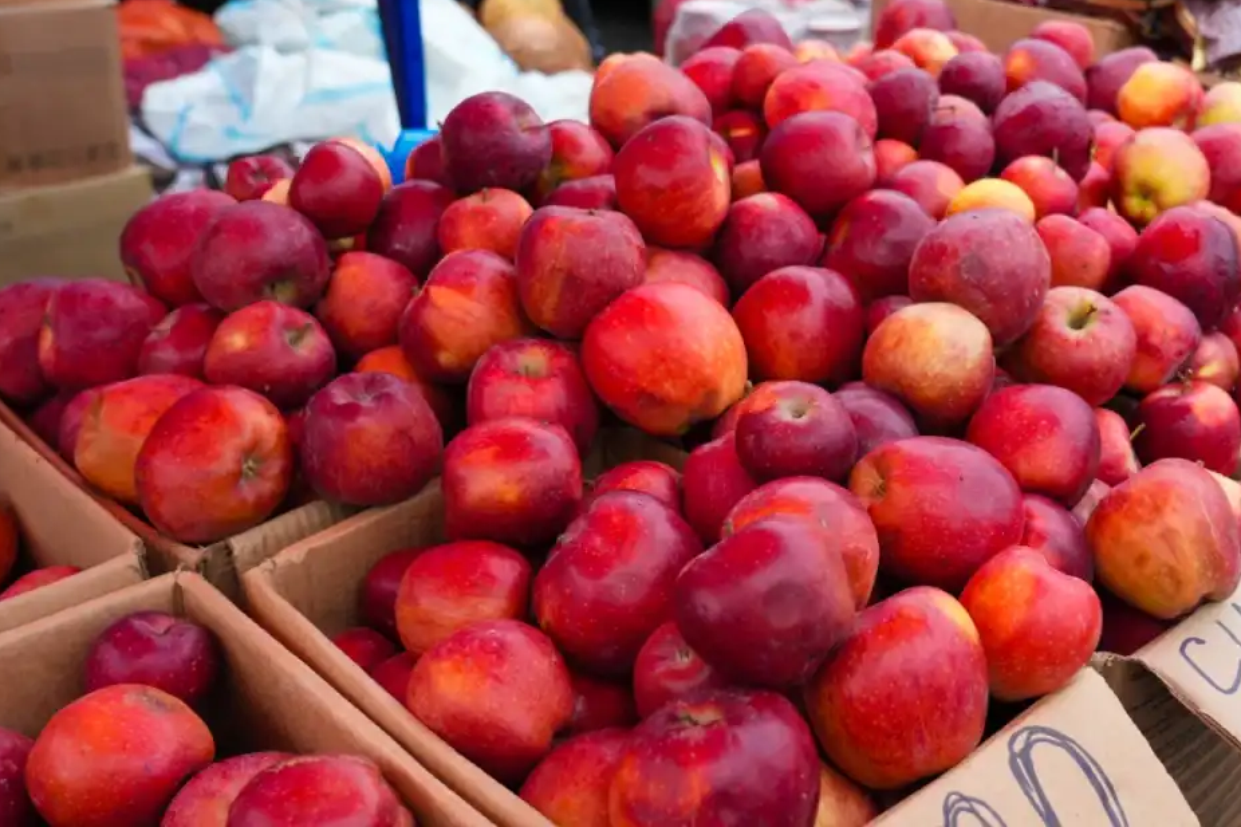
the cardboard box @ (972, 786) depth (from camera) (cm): 67.1
